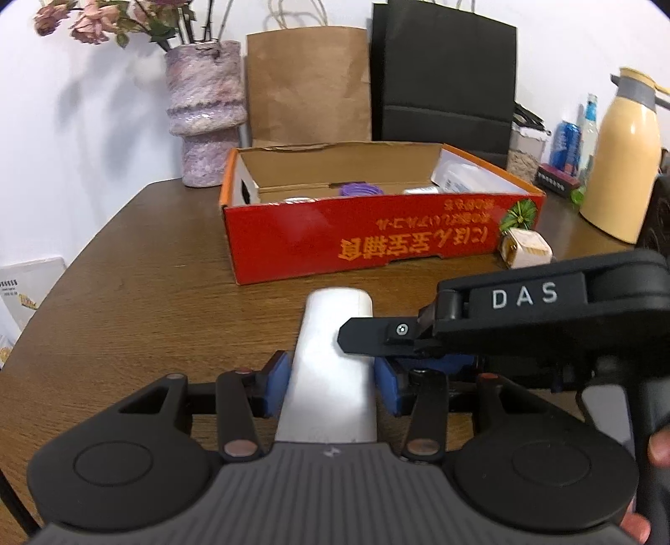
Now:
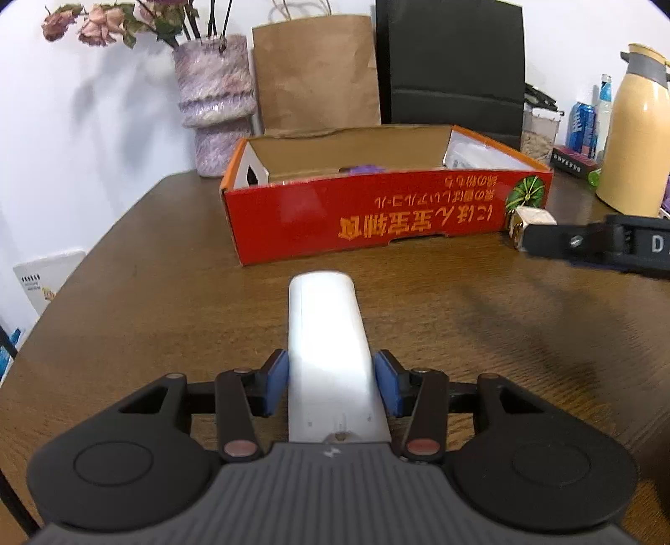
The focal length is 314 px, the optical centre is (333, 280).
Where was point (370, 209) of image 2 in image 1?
[371, 231]
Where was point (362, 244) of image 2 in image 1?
[361, 265]
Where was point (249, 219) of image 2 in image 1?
[249, 238]
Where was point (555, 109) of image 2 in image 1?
[542, 129]
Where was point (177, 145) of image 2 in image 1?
[162, 152]
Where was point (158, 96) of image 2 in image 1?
[145, 100]
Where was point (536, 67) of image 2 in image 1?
[525, 86]
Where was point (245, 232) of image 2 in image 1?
[244, 251]
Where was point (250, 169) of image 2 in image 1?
[243, 182]
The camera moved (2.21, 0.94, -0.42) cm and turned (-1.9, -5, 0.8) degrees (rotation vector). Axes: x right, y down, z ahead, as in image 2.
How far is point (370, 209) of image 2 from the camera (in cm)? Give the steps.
Match in image 1: (371, 231)
Lens distortion: small
With the camera's turn undone = (371, 231) rotated by (1.9, 5, -0.8) degrees = (399, 219)
Disparity in x = 399 − 370 = 29 px
Pixels from centre = 399 − 333 = 66 px
Depth = (focal length × move right − pixels from centre × move ahead) / disparity = (314 × 2.21 − 66 × (-0.42)) / 29 = (693.94 − (-27.72)) / 29 = 721.66 / 29 = 24.9 cm
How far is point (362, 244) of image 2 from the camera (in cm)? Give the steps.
Match in image 1: (361, 265)
Lens distortion: small
With the camera's turn undone = (361, 265) rotated by (1.9, 5, -0.8) degrees = (389, 254)
Disparity in x = 389 − 362 = 27 px
Pixels from centre = 389 − 333 = 56 px
Depth = (focal length × move right − pixels from centre × move ahead) / disparity = (314 × 2.21 − 56 × (-0.42)) / 27 = (693.94 − (-23.52)) / 27 = 717.46 / 27 = 26.6 cm
